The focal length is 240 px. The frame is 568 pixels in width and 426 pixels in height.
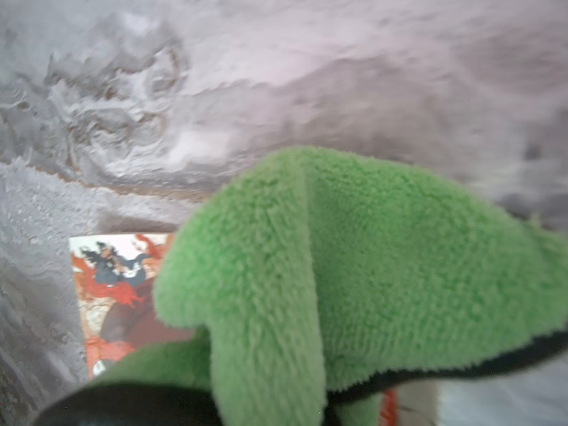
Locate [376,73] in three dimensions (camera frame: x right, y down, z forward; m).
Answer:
(0.034, -0.048, 0.091)

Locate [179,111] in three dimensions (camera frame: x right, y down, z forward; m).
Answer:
(-0.053, -0.048, 0.115)

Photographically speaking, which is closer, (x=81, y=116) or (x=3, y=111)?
(x=81, y=116)

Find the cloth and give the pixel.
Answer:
(367, 258)

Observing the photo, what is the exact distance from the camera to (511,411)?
9.2cm

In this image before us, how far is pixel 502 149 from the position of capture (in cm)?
8.4

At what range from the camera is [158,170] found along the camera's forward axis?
123mm

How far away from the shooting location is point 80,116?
0.443 ft

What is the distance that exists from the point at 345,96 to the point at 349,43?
0.02 meters

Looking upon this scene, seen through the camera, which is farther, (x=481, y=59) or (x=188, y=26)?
(x=188, y=26)

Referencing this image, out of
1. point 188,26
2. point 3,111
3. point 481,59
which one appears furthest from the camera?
point 3,111

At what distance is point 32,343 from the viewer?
0.18 metres

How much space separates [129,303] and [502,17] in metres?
0.20

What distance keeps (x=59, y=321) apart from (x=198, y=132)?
17.4 centimetres

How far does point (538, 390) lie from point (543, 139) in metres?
0.08

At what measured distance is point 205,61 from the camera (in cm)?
10.9

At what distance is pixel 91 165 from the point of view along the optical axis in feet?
0.45

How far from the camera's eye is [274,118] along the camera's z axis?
103 mm
